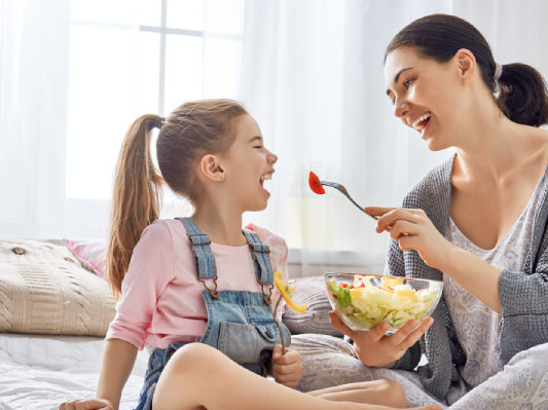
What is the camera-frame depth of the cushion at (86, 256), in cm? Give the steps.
Edges: (64, 244), (107, 245)
Physical span across the line of sight ≈ 13.8 cm
Span in pixels = √((107 - 64)² + (245 - 244)²) = 43 px
Focal length ≈ 790 px
Depth = focal length × physical span / span in pixels = 790 × 13.8 / 43 = 253.5 cm
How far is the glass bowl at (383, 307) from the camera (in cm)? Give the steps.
Edges: (325, 287), (441, 297)
Physical span across the line of sight ≈ 20.4 cm
Span in pixels = √((441 - 325)² + (297 - 287)²) = 116 px
Depth = focal length × physical span / span in pixels = 790 × 20.4 / 116 = 138.9 cm
